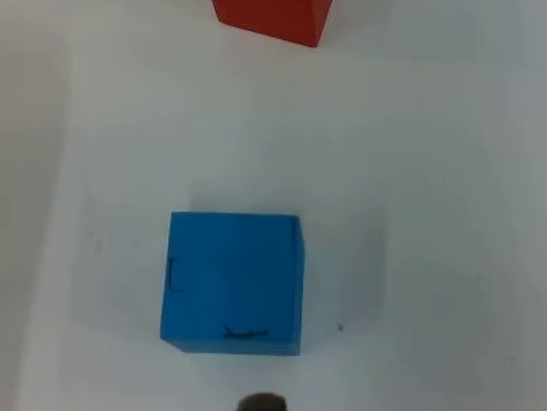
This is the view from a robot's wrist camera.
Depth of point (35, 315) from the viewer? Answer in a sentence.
The distance between the lens and point (35, 315) is 36.0 cm.
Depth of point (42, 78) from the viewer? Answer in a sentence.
The distance between the lens and point (42, 78) is 39.4 cm.
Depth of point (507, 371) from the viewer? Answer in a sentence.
The distance between the lens and point (507, 371) is 33.5 cm.
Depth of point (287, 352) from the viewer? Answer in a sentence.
The distance between the lens and point (287, 352) is 32.8 cm.
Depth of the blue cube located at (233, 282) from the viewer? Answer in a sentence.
The distance between the lens and the blue cube located at (233, 282) is 30.5 cm.
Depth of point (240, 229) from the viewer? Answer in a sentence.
The distance between the lens and point (240, 229) is 31.1 cm.
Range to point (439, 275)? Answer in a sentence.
The camera sees point (439, 275) at a depth of 34.9 cm.
